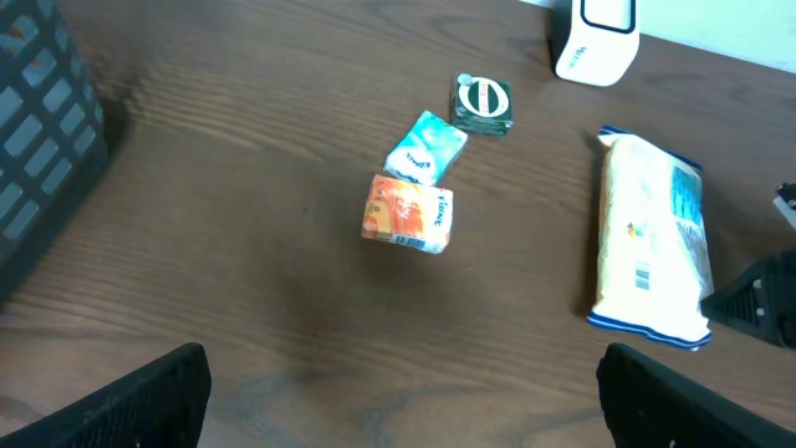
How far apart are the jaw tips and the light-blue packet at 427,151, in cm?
30.2
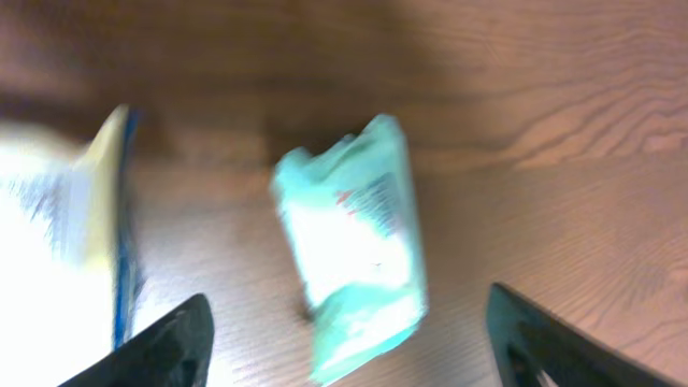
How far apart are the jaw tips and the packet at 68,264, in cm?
8.1
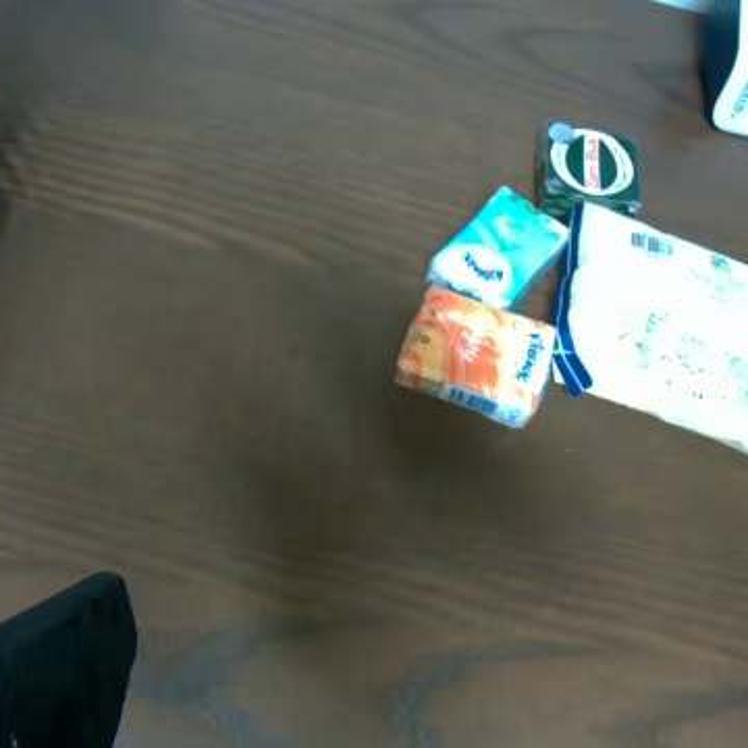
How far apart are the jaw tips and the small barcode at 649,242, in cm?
32.8
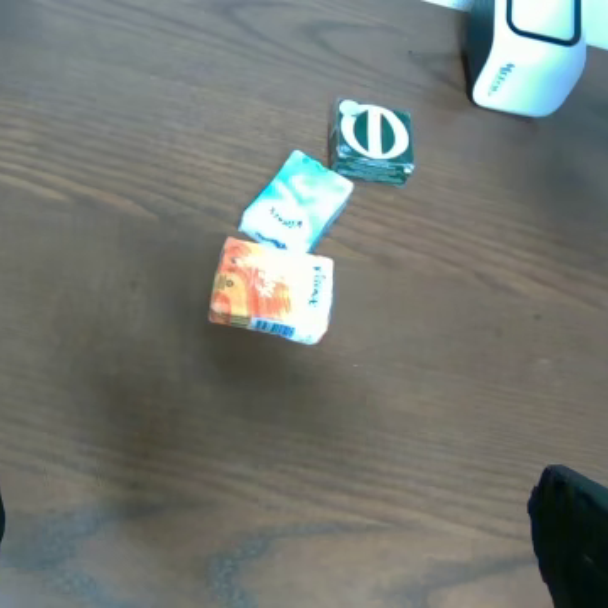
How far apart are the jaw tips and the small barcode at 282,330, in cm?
25.2
